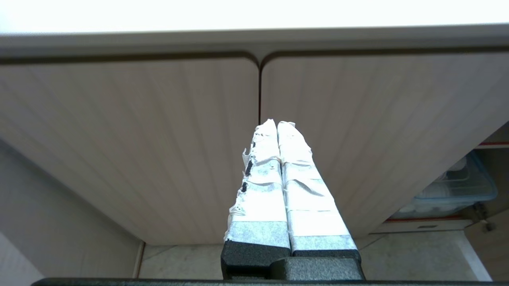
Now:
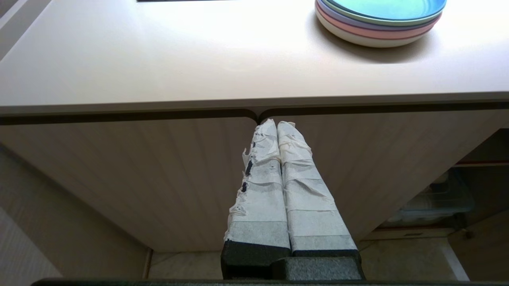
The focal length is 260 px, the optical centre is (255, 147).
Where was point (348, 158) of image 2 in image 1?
[367, 124]
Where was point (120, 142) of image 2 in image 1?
[90, 98]
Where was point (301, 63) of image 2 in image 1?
out of view
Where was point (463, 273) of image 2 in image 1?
[482, 269]
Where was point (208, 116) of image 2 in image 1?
[196, 59]
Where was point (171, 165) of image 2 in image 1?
[156, 133]
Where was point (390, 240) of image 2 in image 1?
[401, 233]
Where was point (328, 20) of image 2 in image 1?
out of view
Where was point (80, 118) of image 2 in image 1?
[36, 62]
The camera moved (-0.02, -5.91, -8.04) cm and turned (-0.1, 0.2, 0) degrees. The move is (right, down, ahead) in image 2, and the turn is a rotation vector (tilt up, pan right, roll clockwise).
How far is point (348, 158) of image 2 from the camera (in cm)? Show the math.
In image 1: (367, 124)
Lens distortion: small
Corrected for the turn = (367, 124) rotated by (0.1, -0.2, 0) degrees = (366, 124)
Parallax in y = 124 − 158 = -34 px
Pixels from centre = 124 − 147 = -23 px
Depth = (focal length × move down − pixels from centre × move ahead) ÷ parallax = (260 × (-5.91) − (-23) × (-8.04)) ÷ (-34) = (-1536.6 − 184.92) ÷ (-34) = -1721.52 ÷ (-34) = 50.6 cm
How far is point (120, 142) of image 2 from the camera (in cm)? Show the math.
In image 1: (90, 98)
Lens distortion: small
Corrected for the turn = (90, 98) rotated by (0.1, -0.2, 0) degrees = (89, 97)
Parallax in y = 97 − 142 = -45 px
Pixels from centre = 97 − 147 = -50 px
Depth = (focal length × move down − pixels from centre × move ahead) ÷ parallax = (260 × (-5.91) − (-50) × (-8.04)) ÷ (-45) = (-1536.6 − 402) ÷ (-45) = -1938.6 ÷ (-45) = 43.1 cm
